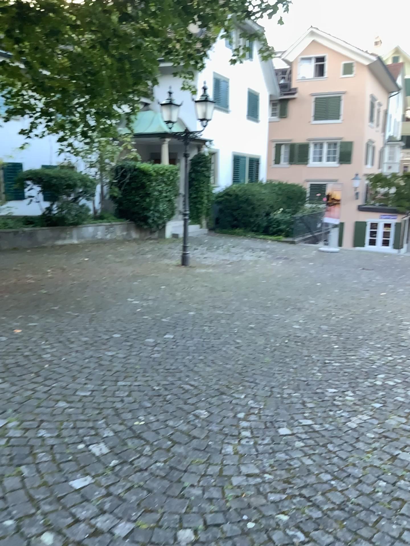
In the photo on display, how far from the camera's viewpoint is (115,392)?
3.26 meters

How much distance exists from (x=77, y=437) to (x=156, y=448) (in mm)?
460

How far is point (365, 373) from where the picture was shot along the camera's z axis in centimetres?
396

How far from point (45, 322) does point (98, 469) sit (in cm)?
286

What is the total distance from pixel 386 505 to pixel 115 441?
1.43m

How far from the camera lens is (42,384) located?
3.33 metres

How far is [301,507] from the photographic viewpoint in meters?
2.09

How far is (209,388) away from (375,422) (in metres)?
1.19

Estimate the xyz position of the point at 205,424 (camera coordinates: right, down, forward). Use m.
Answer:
(0.01, 0.99, 2.87)

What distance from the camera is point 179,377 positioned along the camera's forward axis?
12.0ft

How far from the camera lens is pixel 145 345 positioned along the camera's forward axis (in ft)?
14.5

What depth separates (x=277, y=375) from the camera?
3.84 meters

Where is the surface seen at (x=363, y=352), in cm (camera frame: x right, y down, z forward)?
(159, 85, 457)

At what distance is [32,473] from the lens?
7.36 feet

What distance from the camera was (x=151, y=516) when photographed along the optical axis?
78.7 inches

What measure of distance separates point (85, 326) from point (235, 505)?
314 cm

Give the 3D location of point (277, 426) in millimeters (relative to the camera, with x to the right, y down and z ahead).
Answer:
(462, 1005, 2877)
